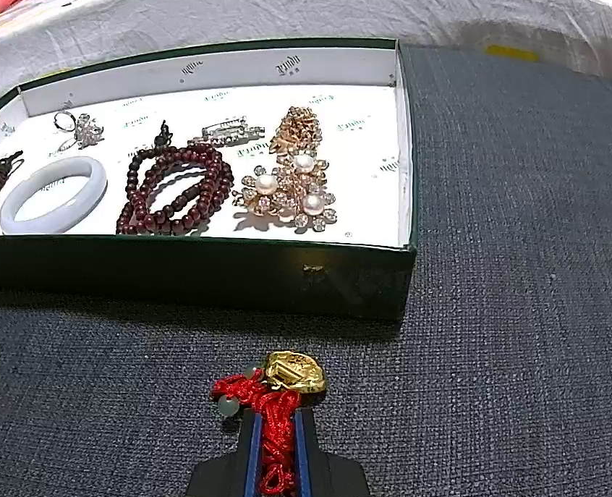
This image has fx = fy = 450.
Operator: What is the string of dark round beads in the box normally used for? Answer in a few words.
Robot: Wearing as jewelry
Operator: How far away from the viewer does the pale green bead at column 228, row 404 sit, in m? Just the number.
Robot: 0.13
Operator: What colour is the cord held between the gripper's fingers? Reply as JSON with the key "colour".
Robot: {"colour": "red"}
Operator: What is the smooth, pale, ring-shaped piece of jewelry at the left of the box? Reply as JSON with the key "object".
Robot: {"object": "bangle"}
